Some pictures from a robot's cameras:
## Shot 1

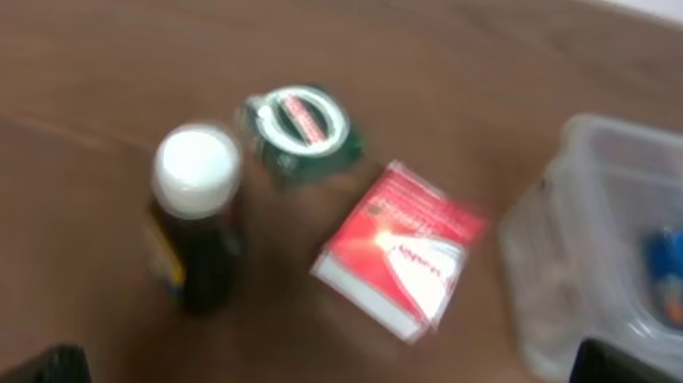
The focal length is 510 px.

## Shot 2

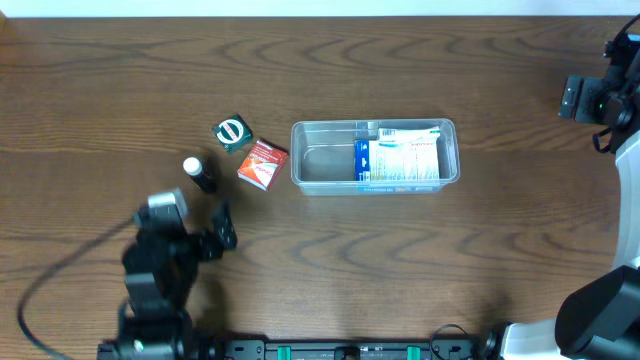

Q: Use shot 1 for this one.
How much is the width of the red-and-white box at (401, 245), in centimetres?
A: 6.8 cm
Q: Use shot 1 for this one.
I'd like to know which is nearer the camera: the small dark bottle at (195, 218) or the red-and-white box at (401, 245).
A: The small dark bottle
